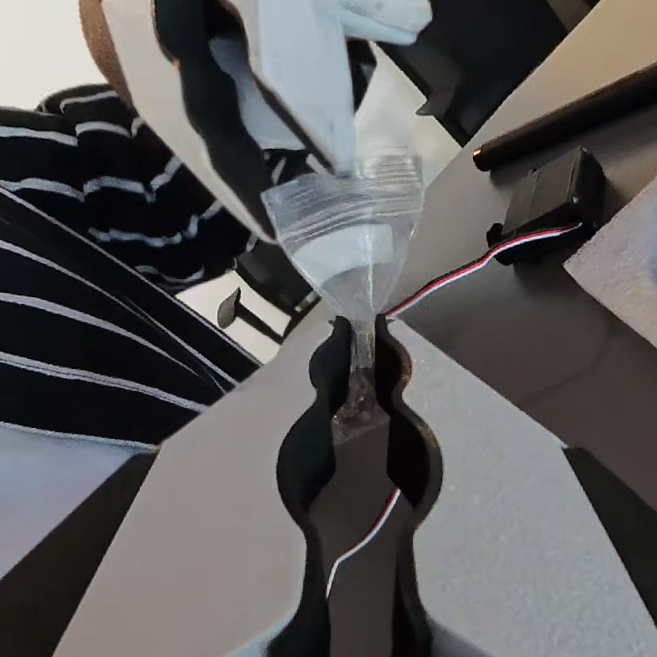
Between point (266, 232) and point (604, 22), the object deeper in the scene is point (604, 22).
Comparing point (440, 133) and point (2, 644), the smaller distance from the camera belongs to point (2, 644).
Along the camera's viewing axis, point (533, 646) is 0.07 meters out.
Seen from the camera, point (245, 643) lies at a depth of 0.07 meters.
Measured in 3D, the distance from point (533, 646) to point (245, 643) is 0.03 meters.
